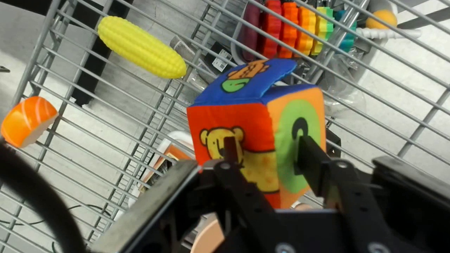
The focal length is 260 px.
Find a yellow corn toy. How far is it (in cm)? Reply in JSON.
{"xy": [140, 47], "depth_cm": 23.5}
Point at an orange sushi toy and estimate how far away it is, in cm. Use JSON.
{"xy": [29, 121], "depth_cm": 25.4}
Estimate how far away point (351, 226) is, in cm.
8.0
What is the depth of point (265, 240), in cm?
7.3
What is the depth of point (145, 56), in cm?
23.6
